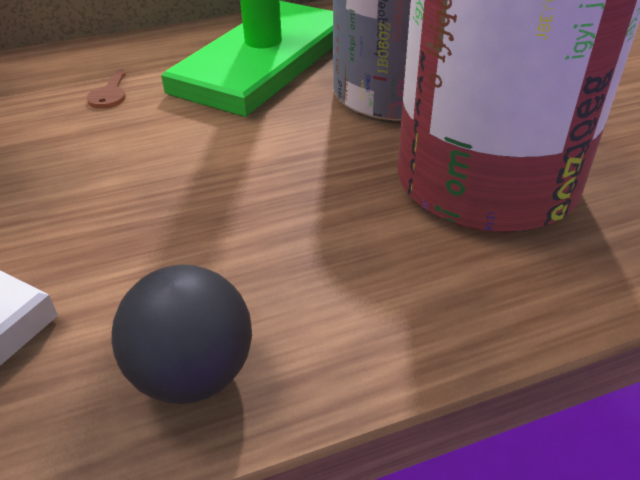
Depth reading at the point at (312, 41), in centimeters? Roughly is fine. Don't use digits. thirty-seven centimetres
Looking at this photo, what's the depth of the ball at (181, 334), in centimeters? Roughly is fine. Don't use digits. seventeen centimetres
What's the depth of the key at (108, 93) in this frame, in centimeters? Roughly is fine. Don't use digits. thirty-five centimetres
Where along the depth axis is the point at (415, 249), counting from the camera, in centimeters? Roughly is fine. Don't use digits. twenty-five centimetres
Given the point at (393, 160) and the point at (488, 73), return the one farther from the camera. the point at (393, 160)
